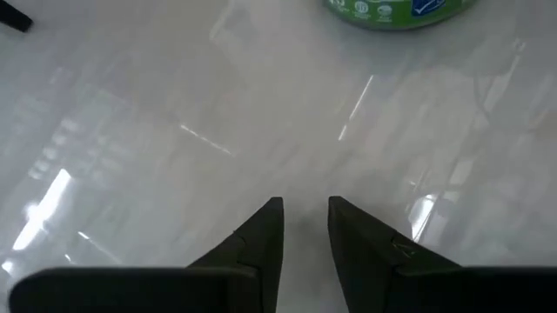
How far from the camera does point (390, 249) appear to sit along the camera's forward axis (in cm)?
6.5

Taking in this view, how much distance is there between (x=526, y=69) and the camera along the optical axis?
0.110 meters

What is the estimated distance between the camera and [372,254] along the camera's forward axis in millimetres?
66

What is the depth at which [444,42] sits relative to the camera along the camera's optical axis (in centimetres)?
12.1

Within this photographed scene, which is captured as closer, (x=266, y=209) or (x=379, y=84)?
(x=266, y=209)

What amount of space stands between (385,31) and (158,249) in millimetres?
150

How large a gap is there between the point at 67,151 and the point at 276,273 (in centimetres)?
15.8

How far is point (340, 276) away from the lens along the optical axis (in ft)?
0.299

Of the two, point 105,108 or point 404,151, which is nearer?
point 404,151

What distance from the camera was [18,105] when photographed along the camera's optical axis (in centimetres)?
18.9

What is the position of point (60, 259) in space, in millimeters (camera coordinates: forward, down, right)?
(152, 55, -121)

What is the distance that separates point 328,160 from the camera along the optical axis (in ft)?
0.408

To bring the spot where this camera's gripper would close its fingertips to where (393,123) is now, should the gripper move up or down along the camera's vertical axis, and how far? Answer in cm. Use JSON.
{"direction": "up", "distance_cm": 3.5}

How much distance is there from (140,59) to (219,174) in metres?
0.091

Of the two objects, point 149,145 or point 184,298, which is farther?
point 149,145

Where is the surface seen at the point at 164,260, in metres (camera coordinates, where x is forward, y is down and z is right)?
(0.135, 0.049, -0.056)

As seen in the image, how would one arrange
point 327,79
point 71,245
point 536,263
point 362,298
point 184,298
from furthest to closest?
1. point 71,245
2. point 327,79
3. point 536,263
4. point 362,298
5. point 184,298

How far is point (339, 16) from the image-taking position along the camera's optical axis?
0.134 m

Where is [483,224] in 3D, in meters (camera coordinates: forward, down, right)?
(0.103, 0.024, 0.075)

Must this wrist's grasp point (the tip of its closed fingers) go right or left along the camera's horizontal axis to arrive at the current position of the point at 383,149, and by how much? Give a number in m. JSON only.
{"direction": "right", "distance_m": 0.033}

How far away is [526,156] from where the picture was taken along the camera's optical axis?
0.104m

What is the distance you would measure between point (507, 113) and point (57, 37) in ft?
0.873

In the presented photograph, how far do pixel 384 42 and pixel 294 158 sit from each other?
0.221 feet

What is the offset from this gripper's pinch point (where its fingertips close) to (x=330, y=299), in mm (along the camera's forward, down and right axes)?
(3, 37, 10)

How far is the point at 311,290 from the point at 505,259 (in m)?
0.072

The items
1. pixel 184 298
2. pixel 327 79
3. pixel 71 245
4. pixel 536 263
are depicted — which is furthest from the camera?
pixel 71 245

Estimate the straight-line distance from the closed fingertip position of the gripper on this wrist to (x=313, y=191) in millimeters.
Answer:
15
